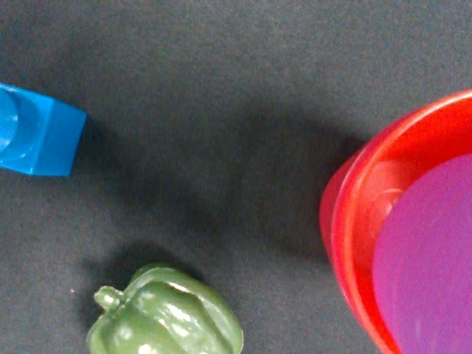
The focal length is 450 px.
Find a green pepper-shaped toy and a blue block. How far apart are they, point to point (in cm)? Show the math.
Green pepper-shaped toy: pixel (166, 313), depth ≈ 17.1 cm
Blue block: pixel (41, 128), depth ≈ 17.5 cm
Offset across the image ≈ 8.6 cm
Depth offset = 17.5 - 17.1 = 0.4 cm
Distance = sqrt(offset across the image^2 + depth offset^2) = sqrt(8.6^2 + 0.4^2) = 8.6 cm
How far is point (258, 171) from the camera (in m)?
0.209
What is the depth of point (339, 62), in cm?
20.8
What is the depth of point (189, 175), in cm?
21.0
